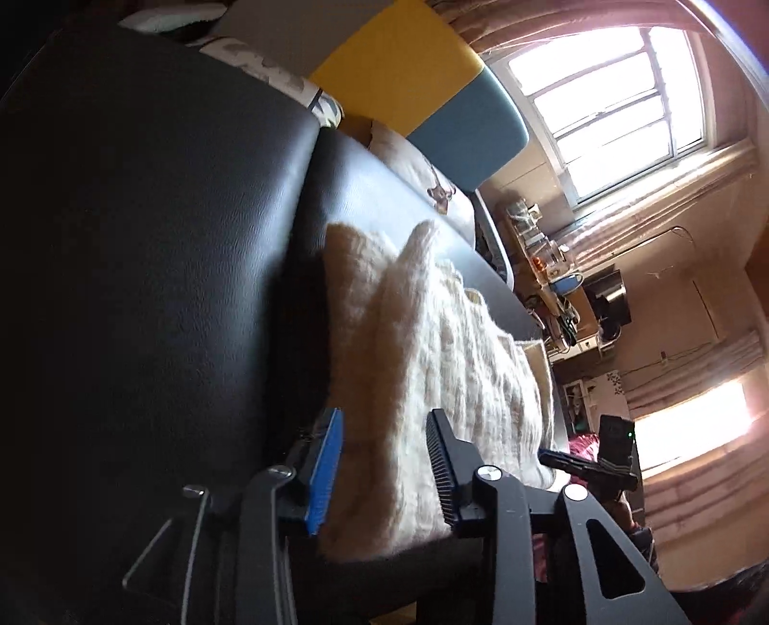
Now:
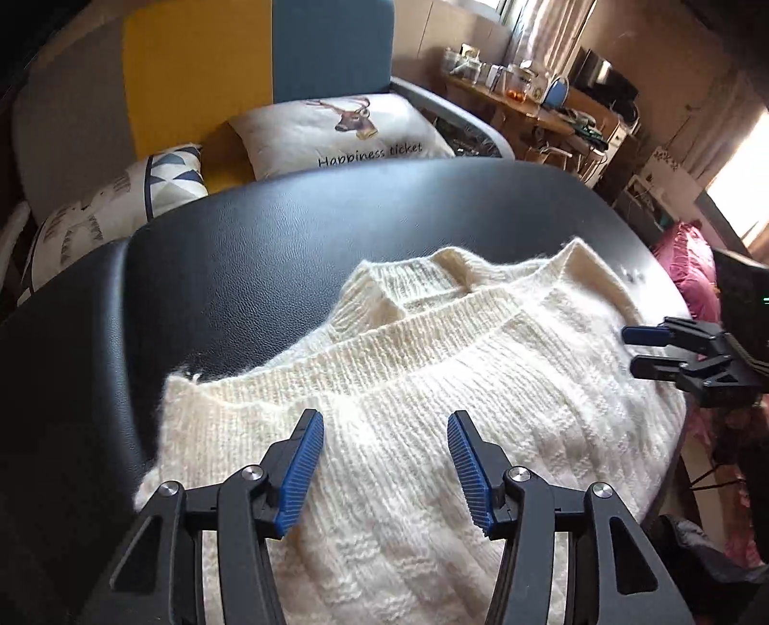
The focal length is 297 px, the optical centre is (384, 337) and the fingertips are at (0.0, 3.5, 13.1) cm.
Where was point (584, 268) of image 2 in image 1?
[537, 361]
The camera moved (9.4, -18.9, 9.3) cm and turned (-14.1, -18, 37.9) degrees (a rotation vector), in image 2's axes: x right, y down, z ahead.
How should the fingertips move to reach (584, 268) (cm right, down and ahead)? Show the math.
Match in image 1: (537, 361)
Lens distortion: significant, but it mostly cancels in the depth
Without the rotation = (537, 361) rotated by (14.1, 18, -37.9) degrees = (639, 119)
Shift in y = 119 − 268 = -149 px
Pixels from centre = 119 − 337 = -218 px
Depth = (focal length × move down − pixels from centre × move ahead) / shift = (297 × (-18.9) − (-218) × 9.3) / (-149) = (-5613.3 − (-2027.4)) / (-149) = -3585.9 / (-149) = 24.1 cm
Right of the camera ≈ 19.9 cm
Down from the camera ≈ -6.9 cm
From the fingertips = (right, down, depth) − fingertips = (19.9, -6.9, 24.1) − (0.0, 3.5, 13.1) = (19.9, -10.4, 11.0) cm
Between the fingers? no
